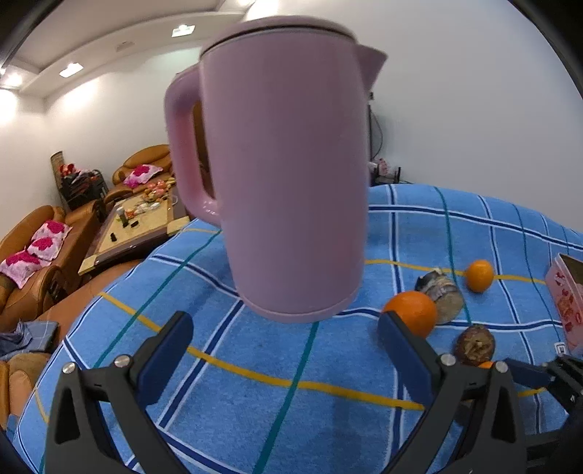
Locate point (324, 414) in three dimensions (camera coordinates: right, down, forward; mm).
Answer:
(26, 109, 116)

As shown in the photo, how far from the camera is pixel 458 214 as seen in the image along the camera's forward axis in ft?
0.75

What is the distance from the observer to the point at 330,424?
109 mm

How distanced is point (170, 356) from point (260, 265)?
9.9 centimetres

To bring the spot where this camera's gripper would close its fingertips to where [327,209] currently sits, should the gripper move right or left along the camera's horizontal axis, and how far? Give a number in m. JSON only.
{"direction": "right", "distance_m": 0.028}

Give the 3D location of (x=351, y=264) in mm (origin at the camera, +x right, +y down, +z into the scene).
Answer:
(55, 13, 180)

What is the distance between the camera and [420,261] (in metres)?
0.23

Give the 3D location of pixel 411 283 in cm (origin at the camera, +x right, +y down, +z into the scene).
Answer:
(13.3, 3.5, 20.6)

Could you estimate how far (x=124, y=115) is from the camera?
8.319 ft

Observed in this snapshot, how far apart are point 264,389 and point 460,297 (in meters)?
0.18

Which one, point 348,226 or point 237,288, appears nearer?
point 348,226

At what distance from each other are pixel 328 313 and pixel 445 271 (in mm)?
154

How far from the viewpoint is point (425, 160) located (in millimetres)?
1219

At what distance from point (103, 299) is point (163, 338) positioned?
0.18m

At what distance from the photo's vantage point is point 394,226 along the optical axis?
258mm

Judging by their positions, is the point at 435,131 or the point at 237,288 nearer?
the point at 237,288

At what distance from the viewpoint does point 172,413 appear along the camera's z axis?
116 mm

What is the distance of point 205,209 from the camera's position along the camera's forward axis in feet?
0.66

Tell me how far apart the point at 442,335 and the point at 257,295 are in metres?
0.17

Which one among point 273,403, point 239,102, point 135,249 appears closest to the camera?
point 239,102

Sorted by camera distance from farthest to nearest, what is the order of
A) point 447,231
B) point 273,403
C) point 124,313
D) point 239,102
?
point 447,231, point 124,313, point 273,403, point 239,102

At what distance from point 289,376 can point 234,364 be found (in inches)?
1.79

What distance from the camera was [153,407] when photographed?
118 mm

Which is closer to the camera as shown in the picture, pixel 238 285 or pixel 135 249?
pixel 238 285

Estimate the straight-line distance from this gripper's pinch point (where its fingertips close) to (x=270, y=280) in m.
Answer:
0.04

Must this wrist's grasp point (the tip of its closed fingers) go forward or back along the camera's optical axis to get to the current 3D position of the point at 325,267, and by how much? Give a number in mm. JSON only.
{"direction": "forward", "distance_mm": 36}

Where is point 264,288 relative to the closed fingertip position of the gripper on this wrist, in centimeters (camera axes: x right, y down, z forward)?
(-1.7, -0.2, 5.0)
